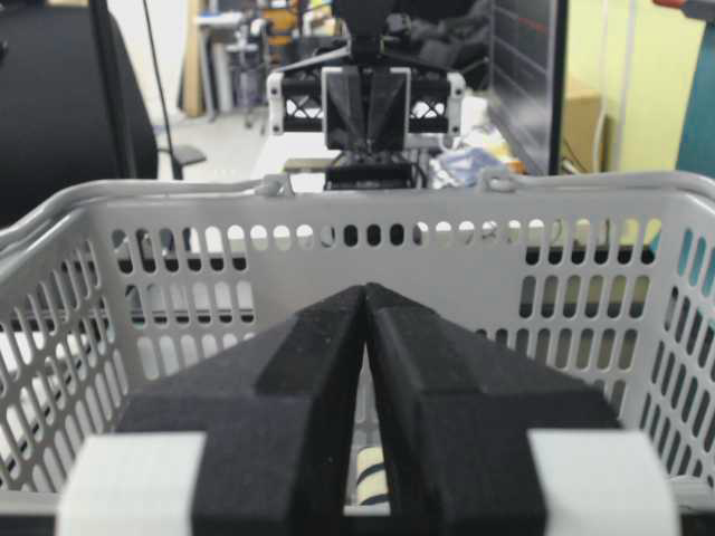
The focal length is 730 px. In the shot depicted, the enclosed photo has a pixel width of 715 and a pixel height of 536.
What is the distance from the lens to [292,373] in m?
0.095

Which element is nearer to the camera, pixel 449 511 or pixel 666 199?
pixel 449 511

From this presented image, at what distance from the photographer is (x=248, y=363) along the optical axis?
0.323ft

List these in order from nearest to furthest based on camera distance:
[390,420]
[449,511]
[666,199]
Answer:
[449,511], [390,420], [666,199]

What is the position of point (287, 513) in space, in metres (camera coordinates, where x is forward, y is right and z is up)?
(0.073, -0.007, -0.024)

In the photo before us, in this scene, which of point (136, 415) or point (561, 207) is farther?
point (561, 207)

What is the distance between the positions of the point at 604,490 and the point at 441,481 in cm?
1.6

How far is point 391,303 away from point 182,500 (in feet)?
0.231

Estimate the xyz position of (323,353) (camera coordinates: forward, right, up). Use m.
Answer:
(0.103, -0.004, -0.011)

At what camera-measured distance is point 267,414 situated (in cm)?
8.2

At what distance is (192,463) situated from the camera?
77 millimetres

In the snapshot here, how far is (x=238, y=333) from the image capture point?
1.726 feet

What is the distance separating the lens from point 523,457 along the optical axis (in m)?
0.078

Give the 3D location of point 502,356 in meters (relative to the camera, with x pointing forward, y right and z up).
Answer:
(0.098, 0.020, -0.011)

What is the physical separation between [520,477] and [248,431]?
30mm

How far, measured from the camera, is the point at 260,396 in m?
0.086

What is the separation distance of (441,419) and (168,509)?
0.031m

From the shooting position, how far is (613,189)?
46.7 centimetres

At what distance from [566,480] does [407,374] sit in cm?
2.6

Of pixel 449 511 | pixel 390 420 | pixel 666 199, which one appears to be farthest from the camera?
pixel 666 199

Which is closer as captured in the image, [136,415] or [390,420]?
[136,415]

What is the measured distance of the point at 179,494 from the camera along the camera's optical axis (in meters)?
0.071
